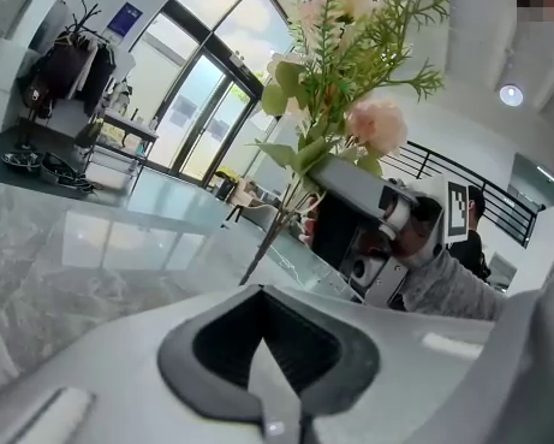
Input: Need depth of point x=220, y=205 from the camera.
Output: 361.2 cm
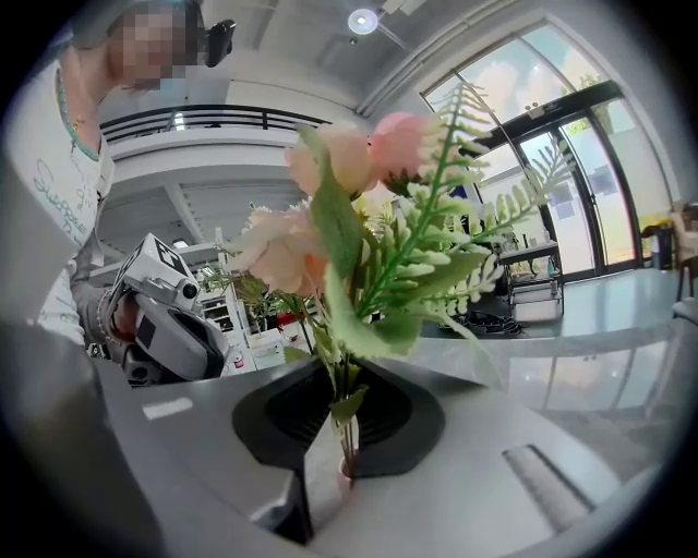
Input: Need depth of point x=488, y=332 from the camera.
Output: 138.6 cm
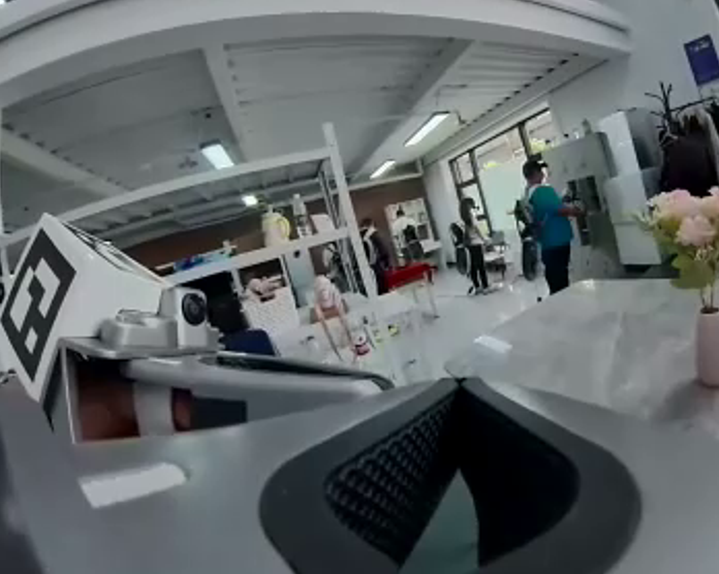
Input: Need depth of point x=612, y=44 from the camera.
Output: 187.1 cm
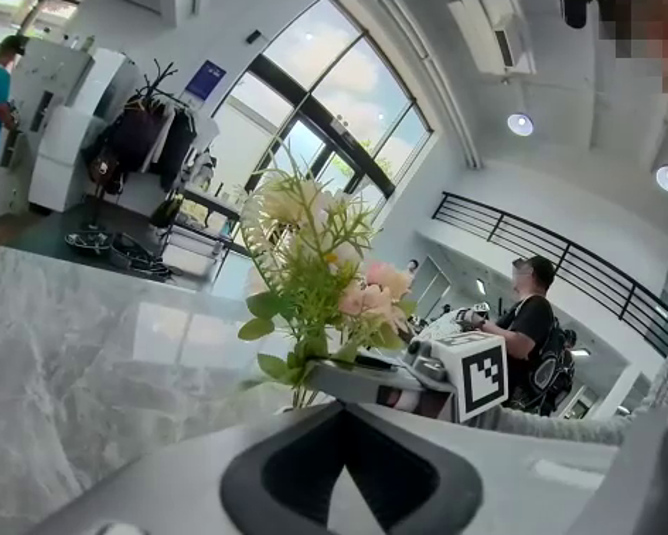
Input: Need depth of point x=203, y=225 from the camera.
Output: 225.3 cm
